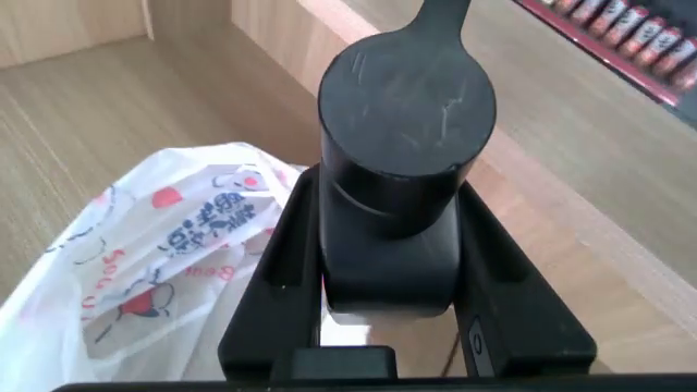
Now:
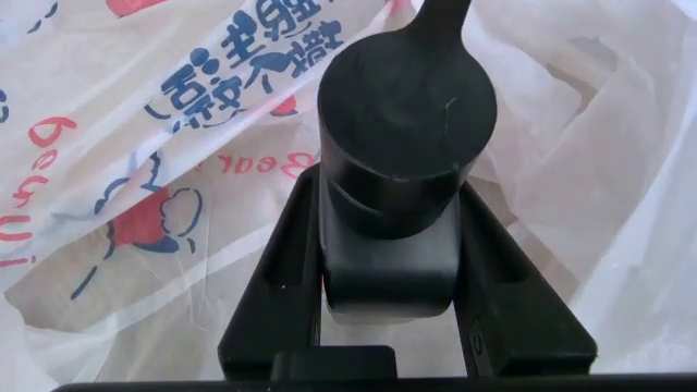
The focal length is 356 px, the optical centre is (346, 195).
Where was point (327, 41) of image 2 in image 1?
[246, 214]
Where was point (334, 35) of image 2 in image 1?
[250, 211]
